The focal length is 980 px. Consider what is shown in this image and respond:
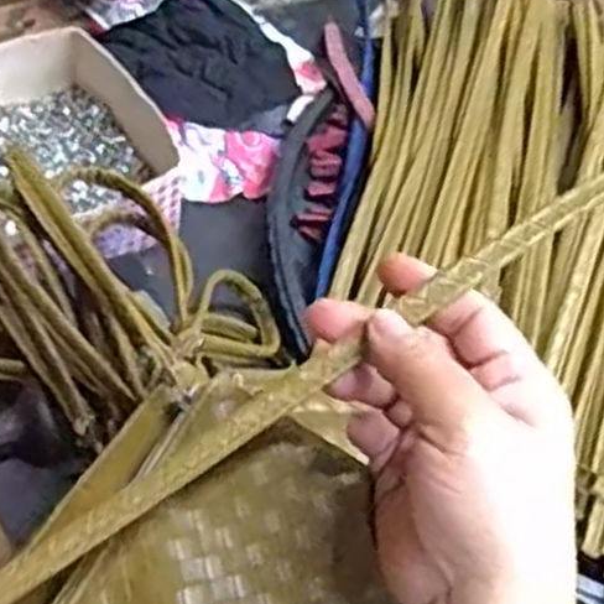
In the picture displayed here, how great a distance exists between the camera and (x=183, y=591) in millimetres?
338

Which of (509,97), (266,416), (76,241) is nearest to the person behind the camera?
(266,416)

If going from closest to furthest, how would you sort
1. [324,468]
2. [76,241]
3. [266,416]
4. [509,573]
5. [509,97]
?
[509,573], [266,416], [324,468], [76,241], [509,97]

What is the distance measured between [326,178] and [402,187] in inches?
2.40

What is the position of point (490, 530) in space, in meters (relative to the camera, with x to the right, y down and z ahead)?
(0.054, 0.065, 0.285)

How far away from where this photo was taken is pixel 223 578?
0.341m

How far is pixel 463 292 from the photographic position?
33.7 centimetres

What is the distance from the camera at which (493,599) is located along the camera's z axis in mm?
284

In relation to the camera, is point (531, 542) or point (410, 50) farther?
point (410, 50)

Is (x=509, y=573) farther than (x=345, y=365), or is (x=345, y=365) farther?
(x=345, y=365)

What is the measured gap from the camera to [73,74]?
24.10 inches

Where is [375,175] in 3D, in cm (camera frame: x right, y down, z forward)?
(4.4, -7.6, 58.8)

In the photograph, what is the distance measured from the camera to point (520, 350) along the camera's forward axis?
32.6 centimetres

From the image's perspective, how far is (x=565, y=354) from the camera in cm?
49.0

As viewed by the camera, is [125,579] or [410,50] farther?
[410,50]

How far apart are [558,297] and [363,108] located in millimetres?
195

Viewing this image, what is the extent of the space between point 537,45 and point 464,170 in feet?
0.377

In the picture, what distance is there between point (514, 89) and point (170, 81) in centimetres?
22.0

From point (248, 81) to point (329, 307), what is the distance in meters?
0.375

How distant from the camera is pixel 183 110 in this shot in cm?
63.1

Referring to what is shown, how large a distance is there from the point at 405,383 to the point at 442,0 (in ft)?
1.433

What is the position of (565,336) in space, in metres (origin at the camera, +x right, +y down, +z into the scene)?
(0.130, 0.017, 0.496)

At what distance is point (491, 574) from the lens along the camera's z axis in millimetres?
284
